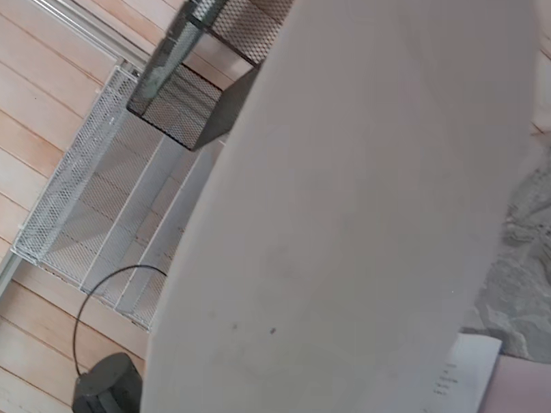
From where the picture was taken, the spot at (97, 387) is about 0.402 metres away.
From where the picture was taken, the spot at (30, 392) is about 0.742 metres away.
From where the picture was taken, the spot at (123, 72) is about 0.701 metres away.
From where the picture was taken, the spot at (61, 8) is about 0.770 metres away.
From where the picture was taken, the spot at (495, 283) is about 0.527 metres away.
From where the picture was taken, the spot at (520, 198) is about 0.563 metres away.
